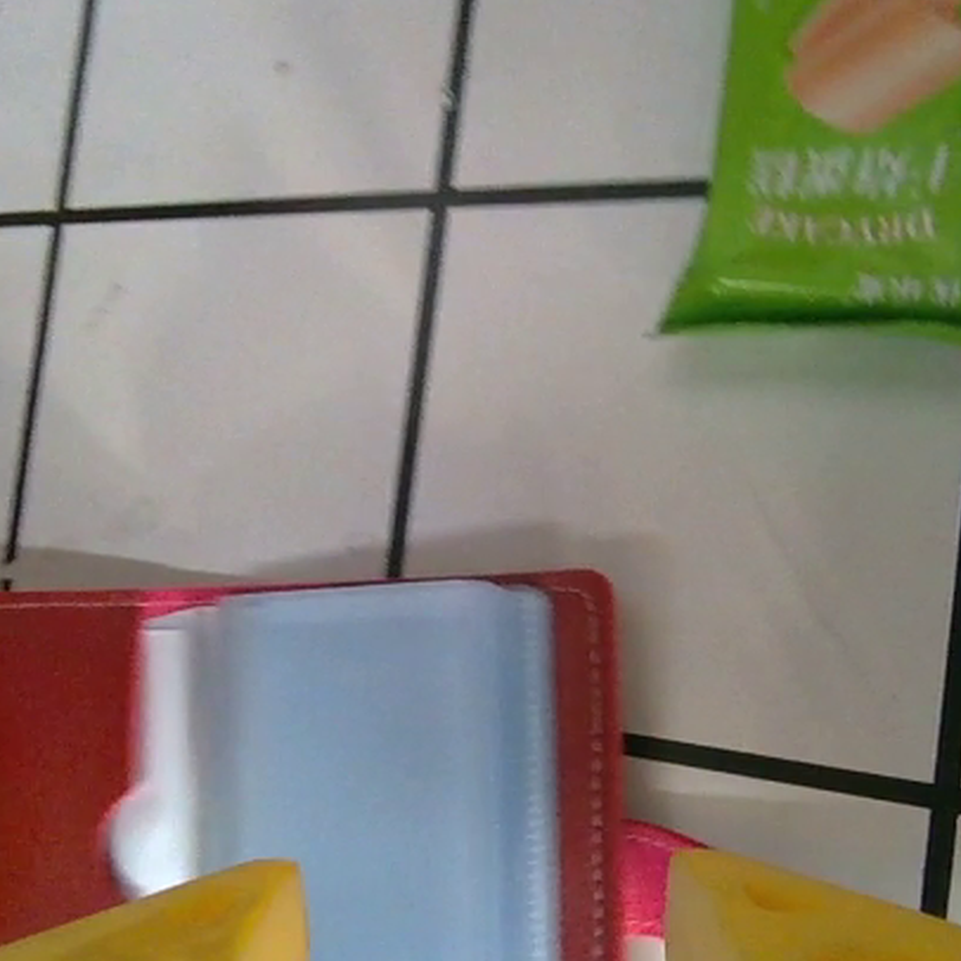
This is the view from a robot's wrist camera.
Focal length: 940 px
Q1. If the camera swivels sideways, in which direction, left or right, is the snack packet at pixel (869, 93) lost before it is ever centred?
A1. left

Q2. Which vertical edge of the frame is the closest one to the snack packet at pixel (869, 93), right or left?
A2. right

